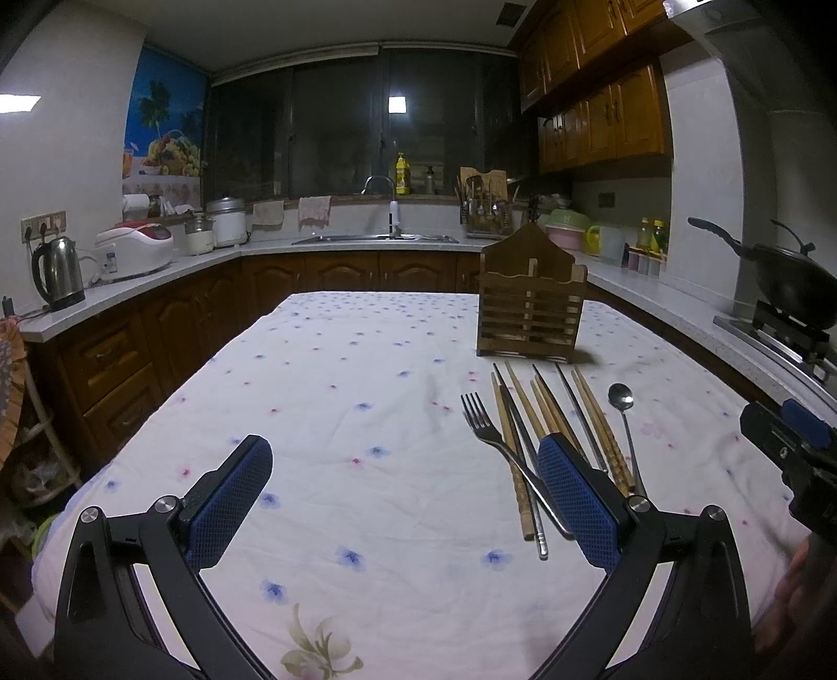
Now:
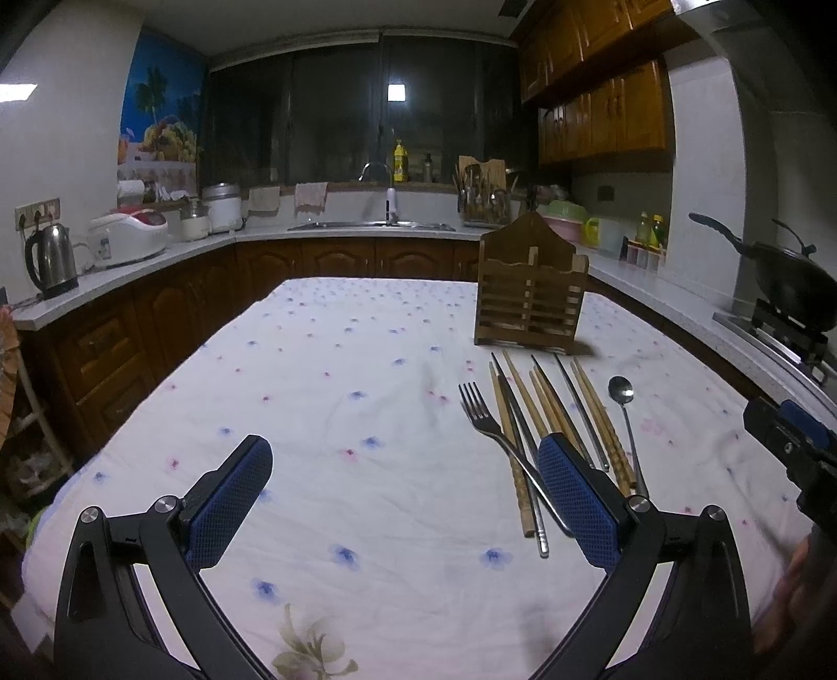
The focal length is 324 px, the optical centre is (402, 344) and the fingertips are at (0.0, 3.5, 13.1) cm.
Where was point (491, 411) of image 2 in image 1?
[493, 420]
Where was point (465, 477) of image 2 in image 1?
[466, 482]
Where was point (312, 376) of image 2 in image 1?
[318, 388]
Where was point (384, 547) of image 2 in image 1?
[386, 548]
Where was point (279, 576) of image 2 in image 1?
[283, 576]
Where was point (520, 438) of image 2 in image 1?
[520, 444]
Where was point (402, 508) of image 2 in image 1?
[405, 511]
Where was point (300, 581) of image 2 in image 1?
[303, 580]
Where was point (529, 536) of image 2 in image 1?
[528, 540]
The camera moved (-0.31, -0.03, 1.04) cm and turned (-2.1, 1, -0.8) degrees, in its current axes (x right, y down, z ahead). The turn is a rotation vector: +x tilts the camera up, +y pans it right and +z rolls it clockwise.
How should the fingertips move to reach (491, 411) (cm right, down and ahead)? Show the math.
Match in image 1: (493, 420)
Lens distortion: small
With the camera's turn undone = (493, 420) rotated by (2.1, -1, 0.8) degrees = (485, 408)
Shift in x = 485 - 491 = -6 px, too small to triangulate
Estimated depth ≈ 29.3 cm
Right of the camera ≈ 8.4 cm
Down from the camera ≈ 6.4 cm
Offset = (right, down, depth) - fingertips = (8.4, 6.4, 29.3) - (0.0, 3.5, 13.1) = (8.4, 2.9, 16.2) cm
If I closed now, would that point be between the fingertips? no
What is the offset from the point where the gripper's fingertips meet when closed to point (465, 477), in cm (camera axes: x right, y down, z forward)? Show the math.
Match in image 1: (466, 482)
Lens distortion: small
With the camera's turn undone = (466, 482) rotated by (2.1, -1, 0.8) degrees = (457, 469)
Shift in x = 457 - 465 = -8 px, too small to triangulate
Estimated depth ≈ 21.9 cm
Right of the camera ≈ 4.6 cm
Down from the camera ≈ 9.8 cm
Offset = (right, down, depth) - fingertips = (4.6, 9.8, 21.9) - (0.0, 3.5, 13.1) = (4.6, 6.3, 8.8) cm
If I closed now, would that point be between the fingertips? no
